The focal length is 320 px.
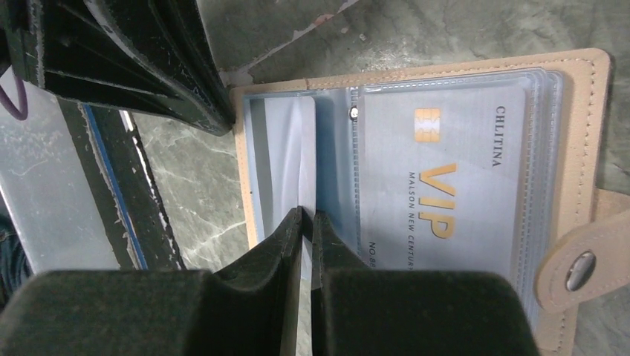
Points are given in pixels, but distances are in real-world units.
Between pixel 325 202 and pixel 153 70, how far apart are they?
86 mm

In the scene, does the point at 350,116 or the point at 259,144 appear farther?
the point at 259,144

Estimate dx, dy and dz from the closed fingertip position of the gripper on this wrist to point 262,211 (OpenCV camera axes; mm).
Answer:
(-26, 0, 26)

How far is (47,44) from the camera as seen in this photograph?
0.107 meters

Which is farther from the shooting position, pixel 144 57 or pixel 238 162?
pixel 238 162

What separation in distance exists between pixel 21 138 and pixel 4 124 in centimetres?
6.9

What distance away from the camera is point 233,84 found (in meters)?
0.178

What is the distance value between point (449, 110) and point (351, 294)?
0.286ft

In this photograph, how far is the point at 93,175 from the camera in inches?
12.32

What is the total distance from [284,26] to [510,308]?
14.9cm

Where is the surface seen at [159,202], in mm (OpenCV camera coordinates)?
(-130, 21, 258)

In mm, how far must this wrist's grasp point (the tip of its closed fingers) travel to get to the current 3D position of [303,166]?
23

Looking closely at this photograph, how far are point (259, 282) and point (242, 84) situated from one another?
133mm

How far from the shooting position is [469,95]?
99mm

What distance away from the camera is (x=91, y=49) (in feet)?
0.410

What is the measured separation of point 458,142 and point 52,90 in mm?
161

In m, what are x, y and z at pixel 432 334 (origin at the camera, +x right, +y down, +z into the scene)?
(0.010, 0.014, 0.029)

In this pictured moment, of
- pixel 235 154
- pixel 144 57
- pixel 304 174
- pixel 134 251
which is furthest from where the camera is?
pixel 134 251

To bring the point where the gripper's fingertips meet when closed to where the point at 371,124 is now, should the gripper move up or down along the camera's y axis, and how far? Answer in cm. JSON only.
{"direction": "up", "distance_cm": 3.8}

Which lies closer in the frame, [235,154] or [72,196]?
[235,154]

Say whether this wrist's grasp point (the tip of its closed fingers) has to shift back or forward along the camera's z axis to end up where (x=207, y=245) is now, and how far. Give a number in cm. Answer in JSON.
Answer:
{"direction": "forward", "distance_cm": 8.3}

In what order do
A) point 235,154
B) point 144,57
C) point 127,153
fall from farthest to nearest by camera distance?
point 127,153
point 235,154
point 144,57

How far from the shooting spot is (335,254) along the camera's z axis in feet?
0.297

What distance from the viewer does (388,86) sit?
4.47 inches

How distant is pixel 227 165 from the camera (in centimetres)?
19.8

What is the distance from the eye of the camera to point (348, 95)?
0.435ft

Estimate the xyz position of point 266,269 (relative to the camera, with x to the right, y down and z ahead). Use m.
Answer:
(-0.013, 0.023, 0.080)
